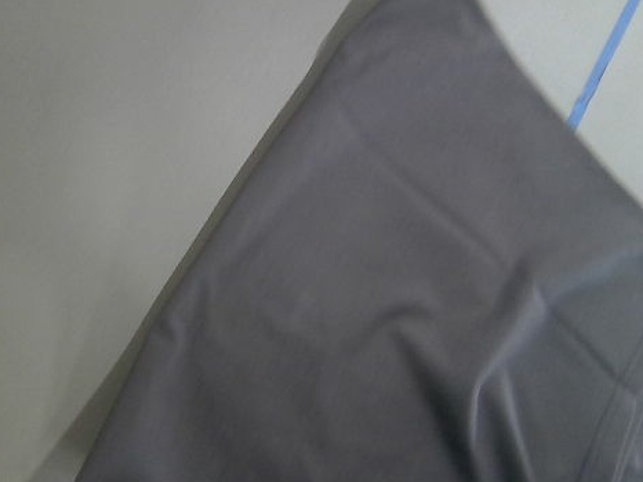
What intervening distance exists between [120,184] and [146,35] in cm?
7.3

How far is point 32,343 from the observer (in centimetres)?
27.4

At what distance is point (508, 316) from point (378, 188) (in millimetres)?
122

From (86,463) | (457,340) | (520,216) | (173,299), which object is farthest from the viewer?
(520,216)

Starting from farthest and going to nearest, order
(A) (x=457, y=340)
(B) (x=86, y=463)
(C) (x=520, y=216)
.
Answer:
1. (C) (x=520, y=216)
2. (A) (x=457, y=340)
3. (B) (x=86, y=463)

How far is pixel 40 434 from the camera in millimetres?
272

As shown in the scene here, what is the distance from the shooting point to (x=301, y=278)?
339 millimetres

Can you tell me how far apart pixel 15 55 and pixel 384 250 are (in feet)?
0.684

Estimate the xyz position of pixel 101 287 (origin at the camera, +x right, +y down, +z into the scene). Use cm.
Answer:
(-10.1, 2.1, 29.0)

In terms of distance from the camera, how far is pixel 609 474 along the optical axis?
1.450 feet

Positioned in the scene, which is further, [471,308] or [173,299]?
[471,308]

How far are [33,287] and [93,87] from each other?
0.095 m

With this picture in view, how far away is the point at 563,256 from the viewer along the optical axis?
43.5 centimetres

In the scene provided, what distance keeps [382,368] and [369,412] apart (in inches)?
1.01

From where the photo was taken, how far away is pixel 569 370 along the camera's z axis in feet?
1.411

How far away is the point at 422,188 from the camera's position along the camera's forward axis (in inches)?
15.07

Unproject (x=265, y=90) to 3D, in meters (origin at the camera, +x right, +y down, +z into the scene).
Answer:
(-0.029, -0.078, 0.337)

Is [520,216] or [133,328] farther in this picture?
[520,216]

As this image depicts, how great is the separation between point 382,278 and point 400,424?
0.276 ft

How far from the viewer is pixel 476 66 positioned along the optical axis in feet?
1.344

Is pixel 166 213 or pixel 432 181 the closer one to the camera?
pixel 166 213

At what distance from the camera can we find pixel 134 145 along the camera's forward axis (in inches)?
11.89

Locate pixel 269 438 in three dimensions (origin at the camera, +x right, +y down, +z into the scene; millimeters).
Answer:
(-26, 101, 323)
